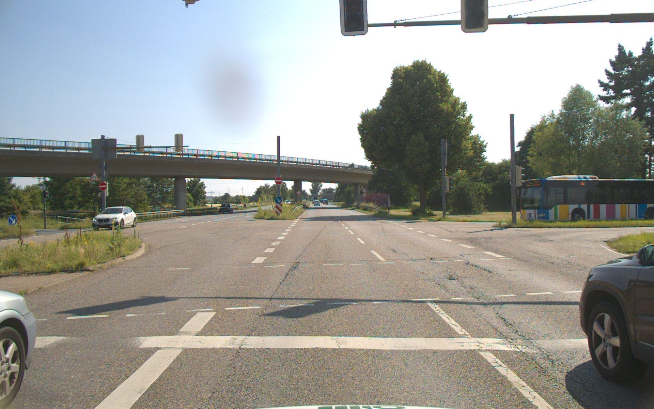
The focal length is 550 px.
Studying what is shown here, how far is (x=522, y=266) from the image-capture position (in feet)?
42.7

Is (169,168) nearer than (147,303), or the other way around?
(147,303)

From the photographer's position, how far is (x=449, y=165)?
5243cm

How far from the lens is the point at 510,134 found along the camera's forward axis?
32917 mm

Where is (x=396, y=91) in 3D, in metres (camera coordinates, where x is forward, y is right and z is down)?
(54.28, 6.32, -10.31)

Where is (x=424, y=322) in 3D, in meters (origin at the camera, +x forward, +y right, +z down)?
(7.01, 1.17, 1.48)

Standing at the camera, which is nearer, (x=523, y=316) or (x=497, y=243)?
(x=523, y=316)

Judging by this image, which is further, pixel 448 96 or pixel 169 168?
pixel 169 168

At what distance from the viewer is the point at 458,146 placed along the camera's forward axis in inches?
2055

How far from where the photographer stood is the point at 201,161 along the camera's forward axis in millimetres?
70287

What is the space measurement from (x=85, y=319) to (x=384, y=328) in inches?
151

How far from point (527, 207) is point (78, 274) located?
30.8m

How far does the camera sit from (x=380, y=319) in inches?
284

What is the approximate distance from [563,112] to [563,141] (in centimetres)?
249

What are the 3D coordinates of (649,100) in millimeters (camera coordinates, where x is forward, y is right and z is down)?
(62648, 36074, -10922)

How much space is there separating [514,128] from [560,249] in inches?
662

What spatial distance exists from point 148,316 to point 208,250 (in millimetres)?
10059

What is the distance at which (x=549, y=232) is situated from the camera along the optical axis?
25838mm

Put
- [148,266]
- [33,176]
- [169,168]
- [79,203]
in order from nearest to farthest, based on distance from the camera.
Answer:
1. [148,266]
2. [33,176]
3. [169,168]
4. [79,203]

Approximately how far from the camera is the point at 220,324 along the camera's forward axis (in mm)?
6846

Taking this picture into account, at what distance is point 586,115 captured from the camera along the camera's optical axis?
50.1m

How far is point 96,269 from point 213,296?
430 cm

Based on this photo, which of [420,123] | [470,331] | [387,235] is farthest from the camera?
[420,123]
